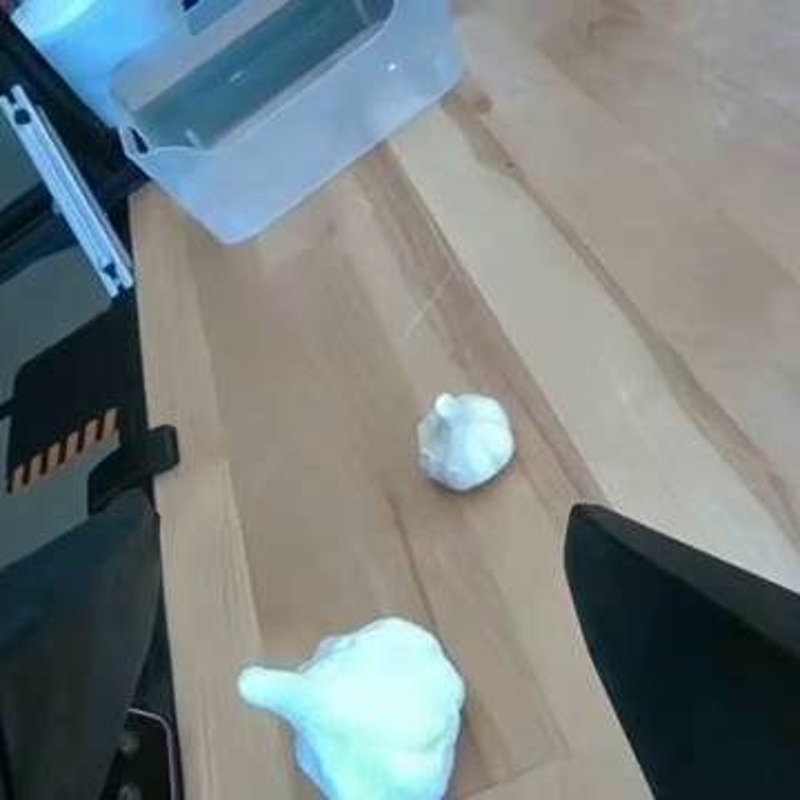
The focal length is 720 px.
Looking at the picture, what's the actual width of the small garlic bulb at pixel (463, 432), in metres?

0.034 meters.

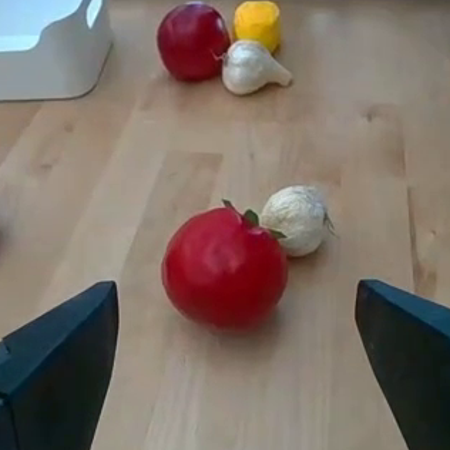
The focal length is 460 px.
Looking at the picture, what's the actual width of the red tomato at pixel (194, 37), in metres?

0.068 meters.

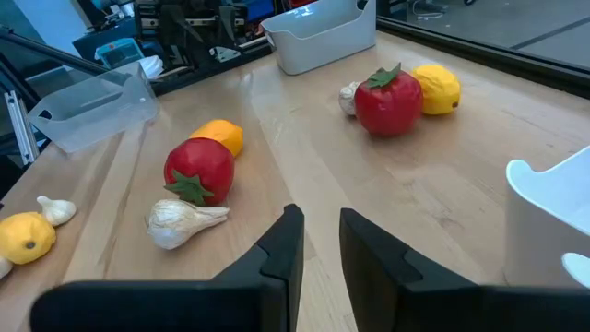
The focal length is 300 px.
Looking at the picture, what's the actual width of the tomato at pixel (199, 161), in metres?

0.067 meters.

